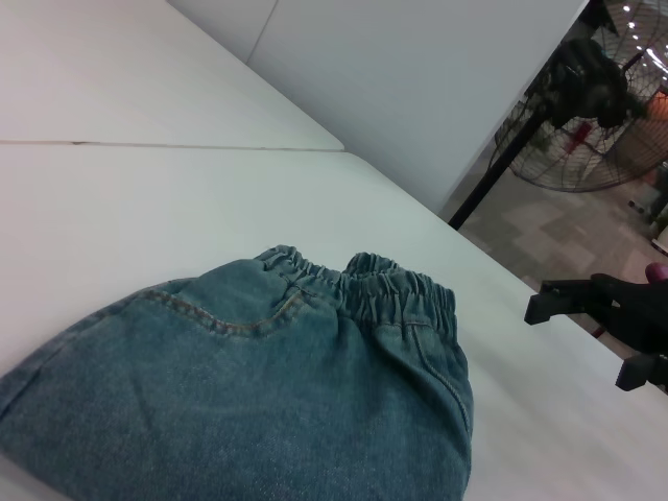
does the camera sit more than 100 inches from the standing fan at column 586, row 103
No.
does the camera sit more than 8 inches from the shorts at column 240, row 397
Yes.
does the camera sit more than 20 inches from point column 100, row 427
No.
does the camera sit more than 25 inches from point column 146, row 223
No.
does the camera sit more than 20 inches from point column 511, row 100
Yes.
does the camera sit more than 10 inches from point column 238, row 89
Yes.
